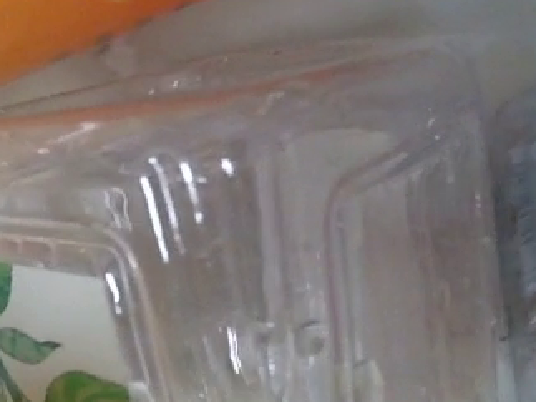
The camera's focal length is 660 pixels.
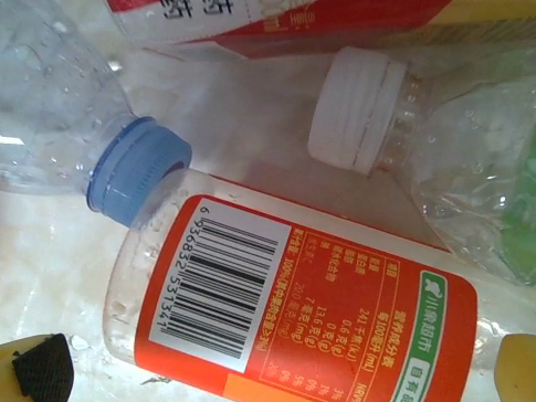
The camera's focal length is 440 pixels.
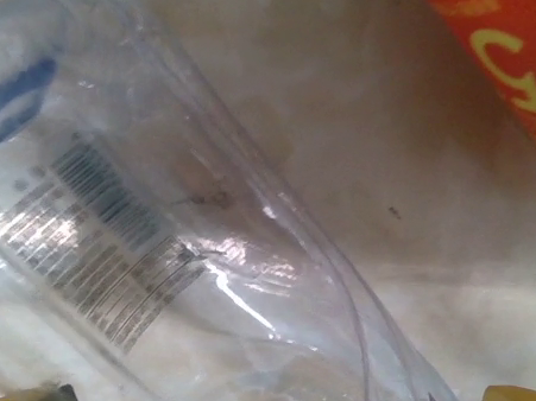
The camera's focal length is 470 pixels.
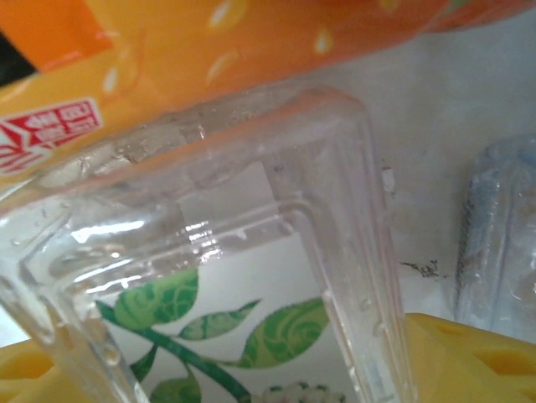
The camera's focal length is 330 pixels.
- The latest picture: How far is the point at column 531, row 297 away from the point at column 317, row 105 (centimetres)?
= 11.7
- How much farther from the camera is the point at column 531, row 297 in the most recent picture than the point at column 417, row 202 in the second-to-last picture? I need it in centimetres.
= 2.1
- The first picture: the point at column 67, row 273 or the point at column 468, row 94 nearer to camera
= point at column 67, row 273
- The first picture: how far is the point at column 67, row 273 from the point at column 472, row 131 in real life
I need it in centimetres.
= 7.3
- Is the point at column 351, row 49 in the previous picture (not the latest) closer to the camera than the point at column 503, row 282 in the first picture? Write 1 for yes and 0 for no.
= 1
